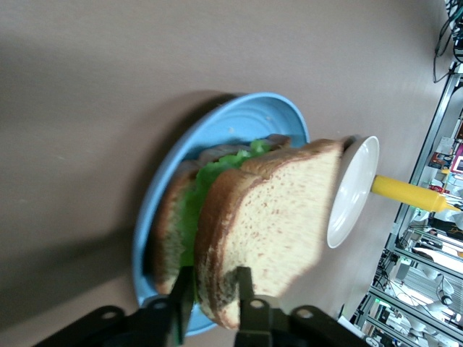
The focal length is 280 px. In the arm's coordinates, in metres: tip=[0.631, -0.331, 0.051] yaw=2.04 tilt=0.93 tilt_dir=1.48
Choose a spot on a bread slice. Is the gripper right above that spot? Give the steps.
Bread slice: pixel (265, 211)
Where the gripper would land: (216, 282)
Offset right in the image: about 0.034 m
Offset up in the image: about 0.038 m
Image right, in the arm's axes = (cos(yaw), sin(yaw)) = (cos(2.04), sin(2.04)) = (-0.452, 0.892)
Image up, in the arm's axes = (-sin(yaw), cos(yaw)) = (-0.892, -0.452)
Move = offset right * image right + offset up * image up = 0.034 * (-0.452, 0.892) + 0.038 * (-0.892, -0.452) = (-0.049, 0.013) m
New position = tip + move = (0.631, -0.331) + (-0.049, 0.013) = (0.582, -0.318) m
Distance to move = sqrt((-0.049)^2 + 0.013^2) = 0.051 m
Lined up (within 0.02 m)? 0.051 >= 0.02, so no
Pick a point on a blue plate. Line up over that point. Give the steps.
Blue plate: pixel (249, 117)
Where the gripper would land: (216, 282)
Offset right in the image: about 0.094 m
Offset up in the image: about 0.066 m
Image right, in the arm's axes = (cos(yaw), sin(yaw)) = (cos(2.04), sin(2.04)) = (-0.452, 0.892)
Image up, in the arm's axes = (-sin(yaw), cos(yaw)) = (-0.892, -0.452)
Move = offset right * image right + offset up * image up = 0.094 * (-0.452, 0.892) + 0.066 * (-0.892, -0.452) = (-0.101, 0.054) m
New position = tip + move = (0.631, -0.331) + (-0.101, 0.054) = (0.530, -0.277) m
Distance to move = sqrt((-0.101)^2 + 0.054^2) = 0.115 m
Lined up already (within 0.02 m)? 0.115 >= 0.02, so no
